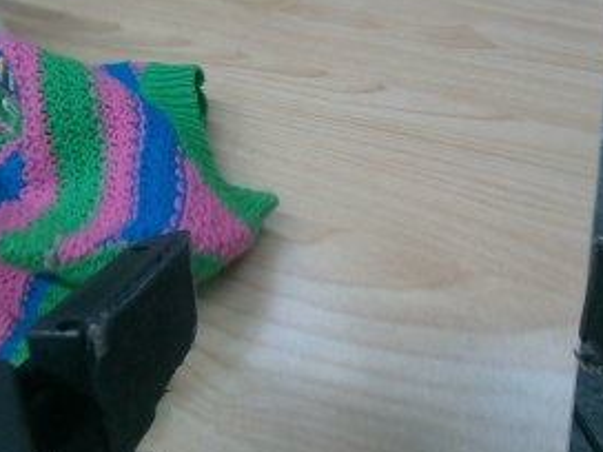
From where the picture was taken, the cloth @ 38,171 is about 0.168 m away.
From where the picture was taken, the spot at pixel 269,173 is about 0.215 m away.
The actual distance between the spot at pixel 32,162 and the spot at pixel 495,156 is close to 0.185 m.
